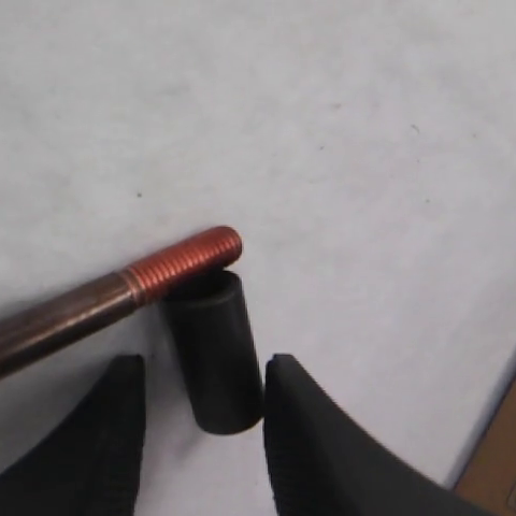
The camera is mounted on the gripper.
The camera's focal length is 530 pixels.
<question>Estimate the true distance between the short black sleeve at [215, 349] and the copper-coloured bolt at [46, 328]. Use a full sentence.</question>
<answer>The actual distance between the short black sleeve and the copper-coloured bolt is close to 0.036 m.</answer>
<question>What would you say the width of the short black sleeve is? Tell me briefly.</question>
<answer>The short black sleeve measures 0.017 m across.</answer>
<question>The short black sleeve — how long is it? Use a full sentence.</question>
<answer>The physical length of the short black sleeve comes to roughly 0.037 m.</answer>
